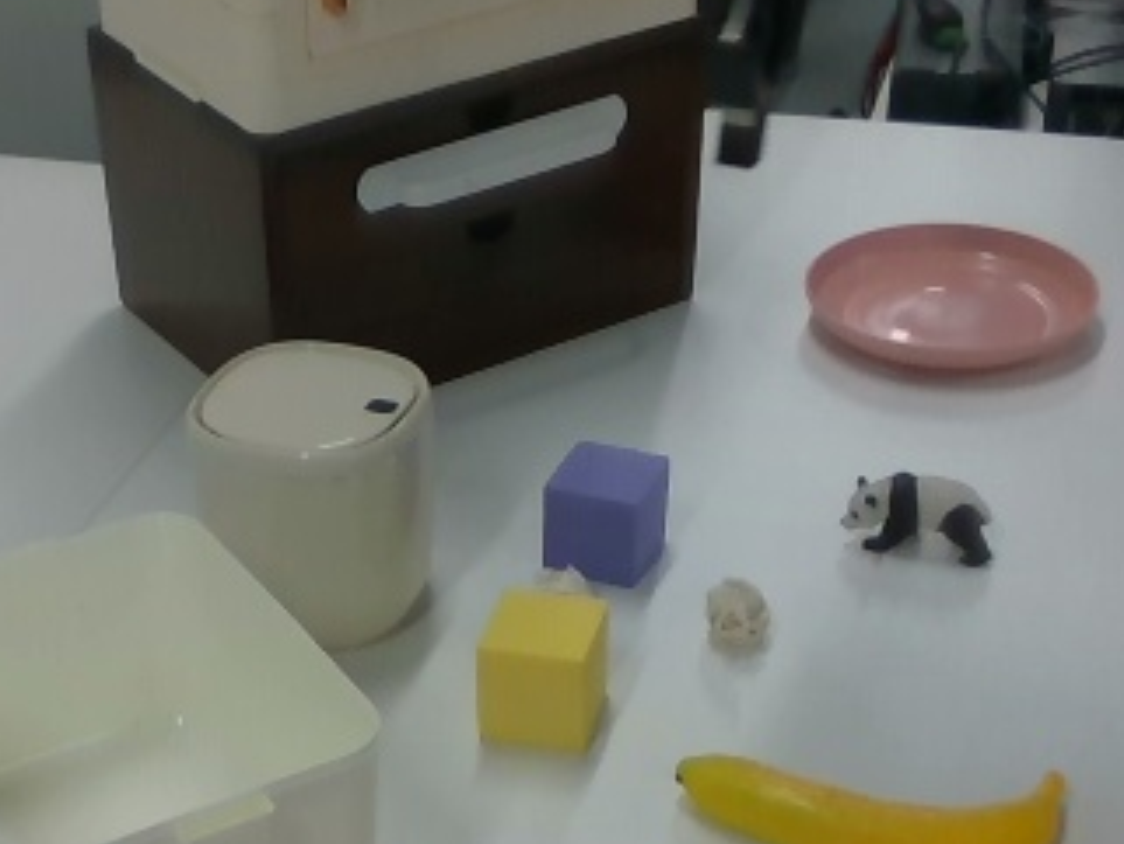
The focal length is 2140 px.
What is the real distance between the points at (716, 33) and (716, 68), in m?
0.022
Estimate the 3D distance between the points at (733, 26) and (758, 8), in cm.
1.7
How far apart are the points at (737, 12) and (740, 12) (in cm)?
0.2
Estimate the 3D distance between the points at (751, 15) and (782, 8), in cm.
2.7
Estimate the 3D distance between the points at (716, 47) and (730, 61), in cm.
1.1
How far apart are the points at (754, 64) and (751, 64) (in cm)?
0.2
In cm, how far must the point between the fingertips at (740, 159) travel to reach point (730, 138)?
2.2
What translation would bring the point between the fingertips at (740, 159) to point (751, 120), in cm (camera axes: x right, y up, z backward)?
-0.1, 1.2, 3.0
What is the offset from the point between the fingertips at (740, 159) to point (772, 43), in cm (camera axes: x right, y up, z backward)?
0.4, 4.4, 5.6
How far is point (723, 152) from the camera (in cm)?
110.4
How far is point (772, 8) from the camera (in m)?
1.024
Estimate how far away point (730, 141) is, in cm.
109.1
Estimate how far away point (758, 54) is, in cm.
101.5
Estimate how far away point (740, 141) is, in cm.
108.9
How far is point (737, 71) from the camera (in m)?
1.030
